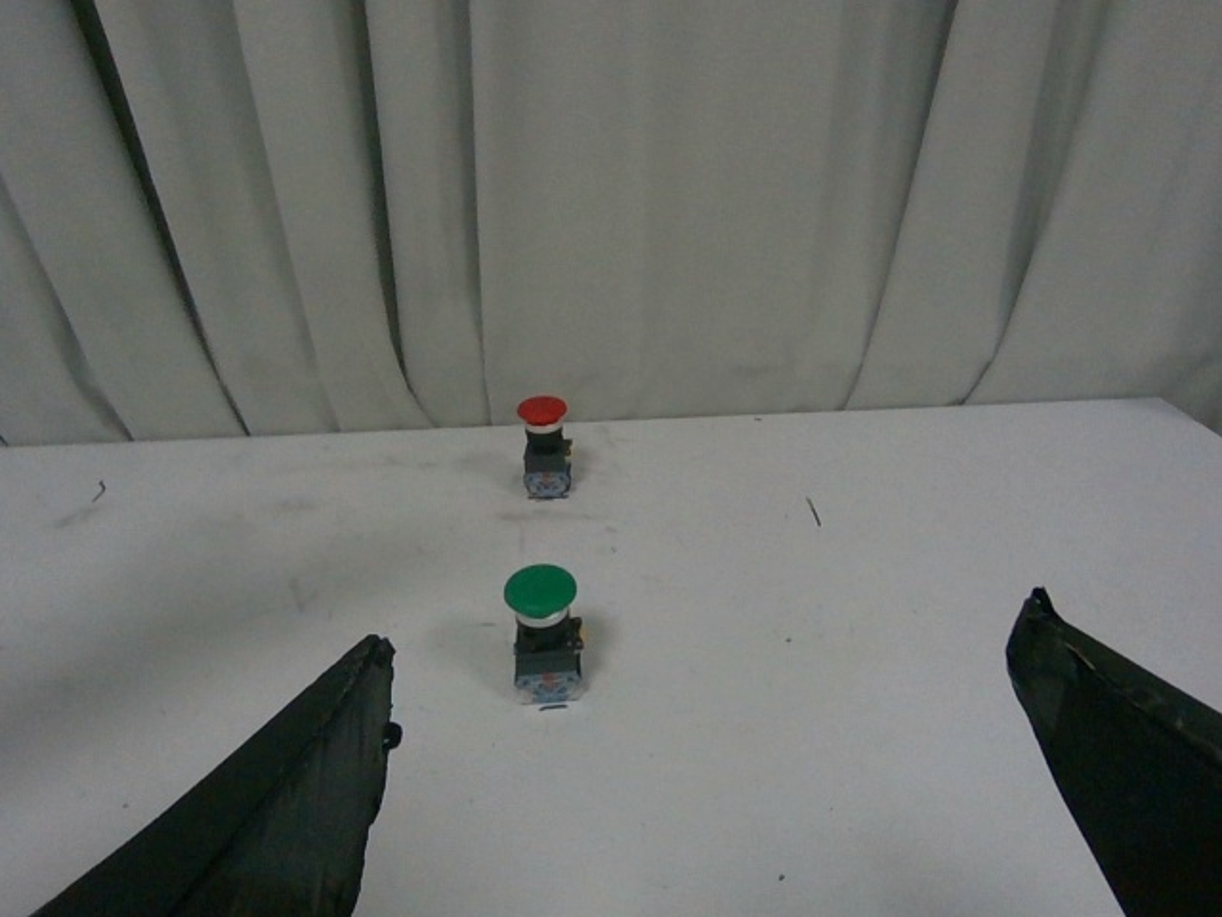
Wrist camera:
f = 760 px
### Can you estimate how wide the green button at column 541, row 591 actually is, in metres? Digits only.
0.035

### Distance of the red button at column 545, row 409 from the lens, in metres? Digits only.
0.579

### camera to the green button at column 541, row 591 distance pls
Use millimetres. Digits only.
391

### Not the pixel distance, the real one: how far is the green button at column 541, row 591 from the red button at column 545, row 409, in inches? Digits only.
8.5

